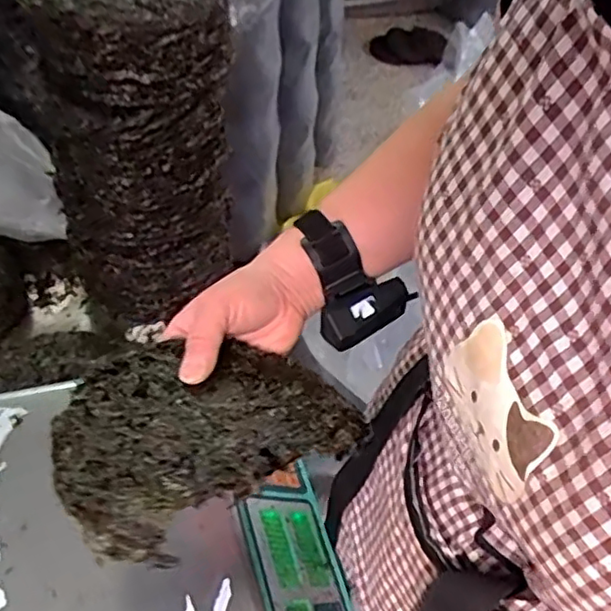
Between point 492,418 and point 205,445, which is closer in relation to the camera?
point 492,418

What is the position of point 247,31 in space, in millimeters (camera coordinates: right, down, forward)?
(-108, -512, 1286)

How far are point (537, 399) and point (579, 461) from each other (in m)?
0.028

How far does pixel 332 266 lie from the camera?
19.10 inches

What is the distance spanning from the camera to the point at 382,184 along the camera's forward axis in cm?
50.4

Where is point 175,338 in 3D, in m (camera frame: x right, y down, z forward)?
(-0.093, 0.025, 0.467)

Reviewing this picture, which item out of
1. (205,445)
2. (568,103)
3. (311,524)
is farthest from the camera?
(311,524)

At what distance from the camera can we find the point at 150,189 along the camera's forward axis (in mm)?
753

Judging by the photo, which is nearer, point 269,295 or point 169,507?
point 169,507

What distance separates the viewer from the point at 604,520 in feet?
0.655

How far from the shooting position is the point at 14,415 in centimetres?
55.0

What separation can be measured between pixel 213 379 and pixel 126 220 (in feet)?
1.320

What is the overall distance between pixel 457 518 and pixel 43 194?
74.4 centimetres

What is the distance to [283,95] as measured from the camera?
1.525 metres

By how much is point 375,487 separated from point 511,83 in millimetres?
302

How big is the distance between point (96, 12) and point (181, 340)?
37.2 centimetres

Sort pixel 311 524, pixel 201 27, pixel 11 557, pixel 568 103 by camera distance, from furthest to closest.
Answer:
pixel 201 27, pixel 311 524, pixel 11 557, pixel 568 103

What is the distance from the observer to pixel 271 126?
153.4 cm

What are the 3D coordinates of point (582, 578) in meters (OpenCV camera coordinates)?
(0.096, 0.094, 0.211)

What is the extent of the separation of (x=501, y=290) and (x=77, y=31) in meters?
0.556

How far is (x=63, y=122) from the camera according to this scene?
2.322ft

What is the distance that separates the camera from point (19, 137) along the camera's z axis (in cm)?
88.7

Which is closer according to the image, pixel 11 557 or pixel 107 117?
pixel 11 557
